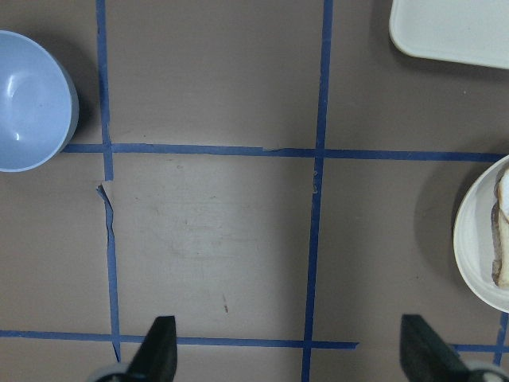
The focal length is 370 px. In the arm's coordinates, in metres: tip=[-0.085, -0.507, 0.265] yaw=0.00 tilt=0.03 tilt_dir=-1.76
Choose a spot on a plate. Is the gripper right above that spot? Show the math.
Plate: pixel (474, 247)
Spot straight below the gripper: (270, 208)
Error right in the image ≈ 0.240 m
Error up in the image ≈ -0.052 m
Image right, in the arm's axes = (cos(yaw), sin(yaw)) = (cos(0.00), sin(0.00)) = (1.000, 0.000)
Image up, in the arm's axes = (-sin(yaw), cos(yaw)) = (0.000, 1.000)
Move = error right × image right + error up × image up = 0.240 × (1.000, 0.000) + (-0.052) × (0.000, 1.000) = (0.240, -0.052) m
New position = tip + move = (-0.085, -0.507) + (0.240, -0.052) = (0.155, -0.559) m
Distance to move = √(0.240² + (-0.052)²) = 0.246 m
Lined up (within 0.02 m)? 0.246 ≥ 0.02, so no
